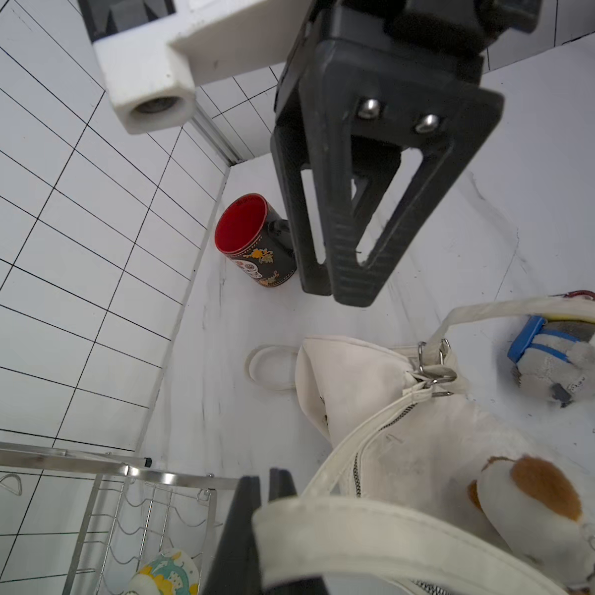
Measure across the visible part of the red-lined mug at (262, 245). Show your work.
Real size ≈ 14.6 cm
Edges: (226, 208), (291, 274)
Size in the image = √((291 − 226)² + (274 − 208)²) = 93 px
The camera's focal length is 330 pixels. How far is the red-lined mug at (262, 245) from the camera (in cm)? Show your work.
Depth = focal length × real size ÷ size in the image = 330 × 14.6 ÷ 93 = 51.8 cm
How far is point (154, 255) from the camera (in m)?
0.67
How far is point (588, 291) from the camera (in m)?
0.32
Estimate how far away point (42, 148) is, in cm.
51.9
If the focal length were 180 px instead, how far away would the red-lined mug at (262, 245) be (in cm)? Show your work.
Depth = focal length × real size ÷ size in the image = 180 × 14.6 ÷ 93 = 28.3 cm
